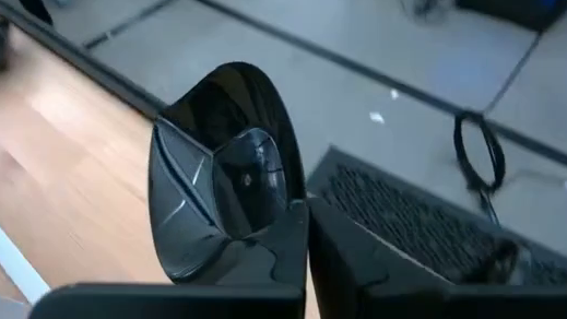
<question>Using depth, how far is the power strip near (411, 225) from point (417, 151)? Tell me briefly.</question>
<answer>~0.90 meters</answer>
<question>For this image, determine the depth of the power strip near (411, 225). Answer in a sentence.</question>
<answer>It's 0.57 meters away.</answer>
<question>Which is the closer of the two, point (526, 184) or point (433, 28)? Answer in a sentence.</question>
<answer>Pretty sure it's point (526, 184).</answer>
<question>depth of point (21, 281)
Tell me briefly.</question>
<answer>Maybe 0.27 meters.</answer>
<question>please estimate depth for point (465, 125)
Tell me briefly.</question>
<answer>Roughly 1.45 meters from the viewpoint.</answer>
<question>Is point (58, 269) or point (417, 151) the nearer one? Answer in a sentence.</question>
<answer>The nearer one is point (58, 269).</answer>
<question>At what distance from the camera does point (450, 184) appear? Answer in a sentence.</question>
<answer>I'd say 1.30 meters.</answer>
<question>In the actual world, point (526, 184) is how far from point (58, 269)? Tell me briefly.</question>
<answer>Straight line: 1.47 meters.</answer>
